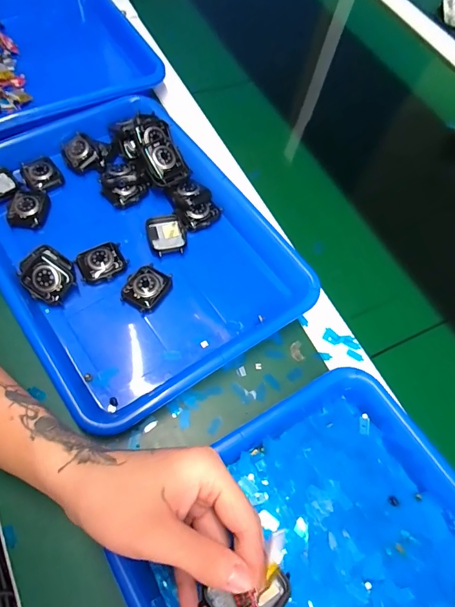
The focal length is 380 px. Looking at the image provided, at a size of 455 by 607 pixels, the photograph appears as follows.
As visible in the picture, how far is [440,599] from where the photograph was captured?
0.872ft

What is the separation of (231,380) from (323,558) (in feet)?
0.504

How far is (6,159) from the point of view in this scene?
0.405 metres

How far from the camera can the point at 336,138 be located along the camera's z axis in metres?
0.721

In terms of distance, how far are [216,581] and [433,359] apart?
58.4cm

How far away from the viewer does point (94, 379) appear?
31.2cm

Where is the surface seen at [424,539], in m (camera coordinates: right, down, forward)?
(0.150, 0.182, 0.285)

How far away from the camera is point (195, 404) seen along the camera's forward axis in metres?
0.320

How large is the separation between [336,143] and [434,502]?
1.992 ft

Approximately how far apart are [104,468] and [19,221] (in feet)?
0.947

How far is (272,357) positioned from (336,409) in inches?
2.79

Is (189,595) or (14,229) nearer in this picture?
(189,595)

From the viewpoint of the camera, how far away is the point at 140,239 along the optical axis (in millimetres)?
389

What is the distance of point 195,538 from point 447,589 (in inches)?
8.58

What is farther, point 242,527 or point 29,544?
point 29,544

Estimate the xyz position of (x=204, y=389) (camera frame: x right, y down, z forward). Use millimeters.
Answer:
(-21, 78, 327)

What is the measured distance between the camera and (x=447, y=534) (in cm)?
28.8

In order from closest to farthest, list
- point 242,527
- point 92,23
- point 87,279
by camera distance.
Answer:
point 242,527 < point 87,279 < point 92,23

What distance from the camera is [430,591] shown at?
0.877 feet

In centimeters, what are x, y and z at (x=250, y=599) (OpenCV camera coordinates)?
(1.2, 15.3, 17.9)

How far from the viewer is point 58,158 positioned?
0.430 meters

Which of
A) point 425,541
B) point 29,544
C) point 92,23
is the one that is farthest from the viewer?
point 92,23

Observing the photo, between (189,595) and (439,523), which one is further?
(439,523)
